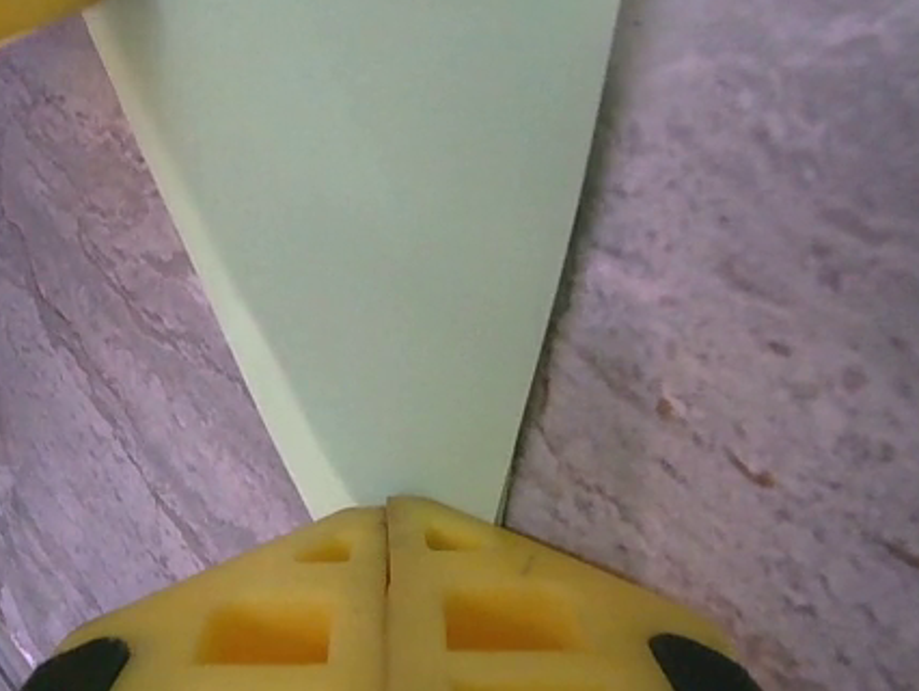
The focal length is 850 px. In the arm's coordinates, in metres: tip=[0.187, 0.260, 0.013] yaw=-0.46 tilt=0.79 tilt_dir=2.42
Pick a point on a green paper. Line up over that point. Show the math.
Green paper: at (357, 63)
Spot straight below the gripper: (404, 534)
Offset right in the image ≈ -0.002 m
Offset up in the image ≈ 0.052 m
Image right, in the arm's axes = (cos(yaw), sin(yaw)) = (cos(-0.46), sin(-0.46)) = (0.896, -0.444)
Image up, in the arm's axes = (-sin(yaw), cos(yaw)) = (0.444, 0.896)
Move = offset right × image right + offset up × image up = -0.002 × (0.896, -0.444) + 0.052 × (0.444, 0.896) = (0.021, 0.047) m
Goal = tip + move = (0.187, 0.260) + (0.021, 0.047) = (0.208, 0.307) m
Length of the move = √(0.021² + 0.047²) = 0.051 m
Lined up before the move (within 0.02 m)? 0.051 ≥ 0.02, so no
